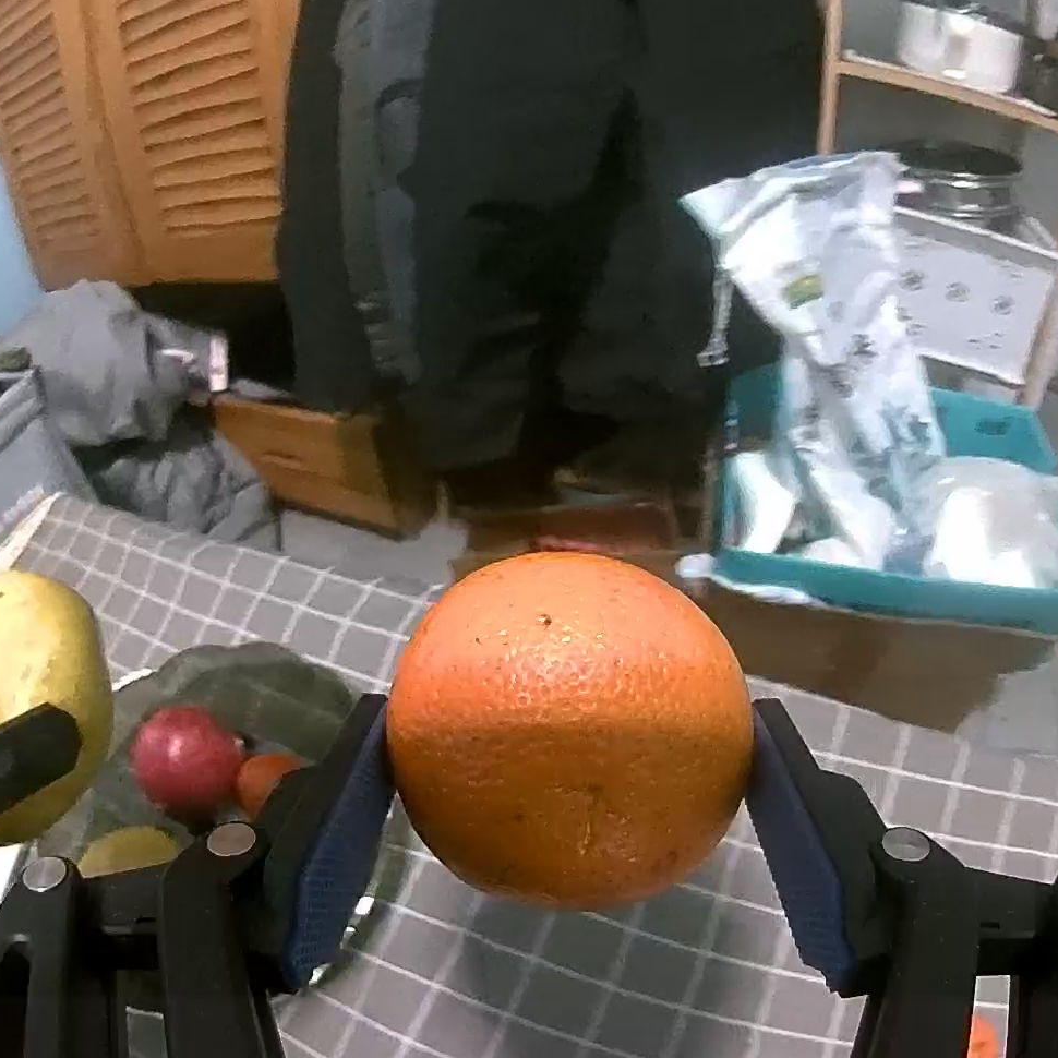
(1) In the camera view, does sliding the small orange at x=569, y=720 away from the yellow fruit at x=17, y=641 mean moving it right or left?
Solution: Right
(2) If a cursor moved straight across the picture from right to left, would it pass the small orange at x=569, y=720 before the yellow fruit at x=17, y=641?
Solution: Yes
